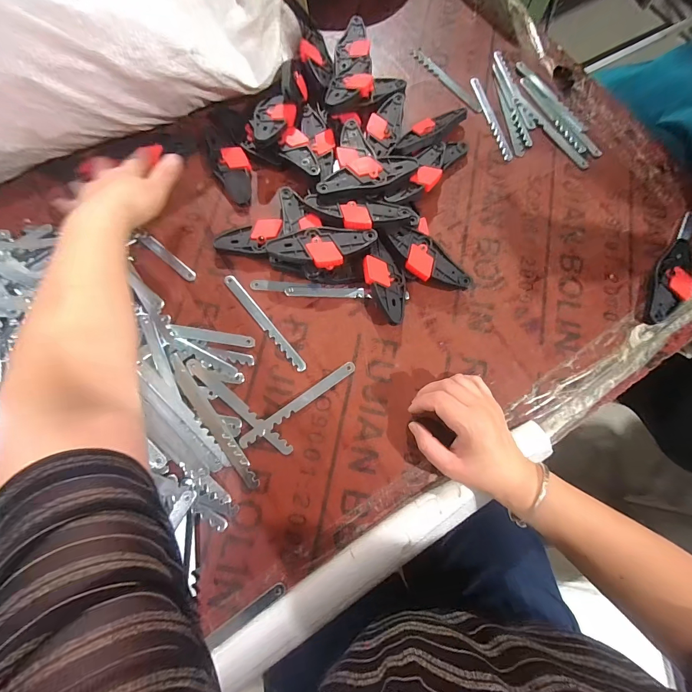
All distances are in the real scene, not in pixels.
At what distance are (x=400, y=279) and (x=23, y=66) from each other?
1.401 ft

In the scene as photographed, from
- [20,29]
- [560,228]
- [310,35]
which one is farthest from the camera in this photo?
[310,35]

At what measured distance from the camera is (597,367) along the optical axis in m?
0.403

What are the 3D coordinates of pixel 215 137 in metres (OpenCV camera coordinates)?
(-0.174, -0.279, 0.456)

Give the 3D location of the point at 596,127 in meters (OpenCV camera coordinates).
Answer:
(0.356, -0.310, 0.486)

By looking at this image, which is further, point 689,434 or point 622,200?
point 689,434

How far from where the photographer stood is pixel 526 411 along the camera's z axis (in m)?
0.391

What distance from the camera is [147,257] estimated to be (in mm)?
417

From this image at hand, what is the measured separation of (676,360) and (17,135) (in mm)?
872

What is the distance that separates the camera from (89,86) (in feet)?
1.180

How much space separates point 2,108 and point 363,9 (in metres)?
0.525

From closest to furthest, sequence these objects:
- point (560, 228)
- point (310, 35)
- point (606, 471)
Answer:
point (560, 228), point (310, 35), point (606, 471)

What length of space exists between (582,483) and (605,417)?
0.759 ft

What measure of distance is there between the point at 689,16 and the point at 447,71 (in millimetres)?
1699

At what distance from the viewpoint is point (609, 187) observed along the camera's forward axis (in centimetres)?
46.3

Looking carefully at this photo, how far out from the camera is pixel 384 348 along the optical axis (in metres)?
0.401

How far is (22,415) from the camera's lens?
0.204 meters

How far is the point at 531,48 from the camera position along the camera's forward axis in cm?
51.9

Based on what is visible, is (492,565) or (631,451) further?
(631,451)

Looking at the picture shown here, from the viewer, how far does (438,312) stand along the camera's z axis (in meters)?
0.415

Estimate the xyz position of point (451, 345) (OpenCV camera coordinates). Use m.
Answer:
(0.125, -0.001, 0.405)

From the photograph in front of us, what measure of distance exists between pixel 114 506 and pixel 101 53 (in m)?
0.435

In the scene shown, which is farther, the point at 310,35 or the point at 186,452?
the point at 310,35
